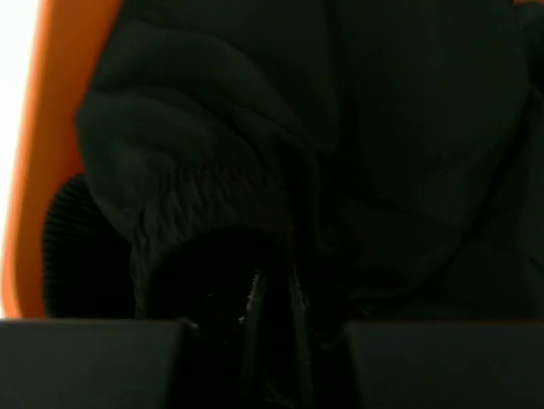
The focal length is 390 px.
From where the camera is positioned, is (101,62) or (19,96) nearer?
(101,62)

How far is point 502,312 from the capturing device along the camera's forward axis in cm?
14.5

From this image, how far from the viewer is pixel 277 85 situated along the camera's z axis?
143 millimetres

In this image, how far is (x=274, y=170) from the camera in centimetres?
13.0

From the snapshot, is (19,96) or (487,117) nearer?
(487,117)

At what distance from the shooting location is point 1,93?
1.160 ft

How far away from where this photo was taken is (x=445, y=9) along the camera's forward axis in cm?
15.6

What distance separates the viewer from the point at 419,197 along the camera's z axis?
5.87 inches

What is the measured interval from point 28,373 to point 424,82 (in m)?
0.158

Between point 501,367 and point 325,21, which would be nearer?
point 501,367

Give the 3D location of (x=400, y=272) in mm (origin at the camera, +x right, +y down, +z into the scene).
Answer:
(48, 25, 144)

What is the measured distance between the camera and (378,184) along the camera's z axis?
15.0cm

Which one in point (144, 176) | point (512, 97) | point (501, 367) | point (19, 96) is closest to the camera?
point (501, 367)

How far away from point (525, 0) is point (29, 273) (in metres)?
0.304

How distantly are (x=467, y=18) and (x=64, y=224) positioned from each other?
0.608 ft

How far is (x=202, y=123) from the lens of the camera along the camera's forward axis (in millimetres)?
130

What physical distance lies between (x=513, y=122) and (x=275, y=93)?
3.73 inches

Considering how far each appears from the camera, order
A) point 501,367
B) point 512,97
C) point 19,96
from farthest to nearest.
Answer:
point 19,96, point 512,97, point 501,367

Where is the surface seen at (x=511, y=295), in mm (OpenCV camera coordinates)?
(91, 34, 146)

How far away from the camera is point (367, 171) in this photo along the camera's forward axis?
15.1cm

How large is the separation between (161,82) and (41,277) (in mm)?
99

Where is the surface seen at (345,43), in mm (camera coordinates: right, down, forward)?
(29, -63, 153)

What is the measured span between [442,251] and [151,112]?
117 mm
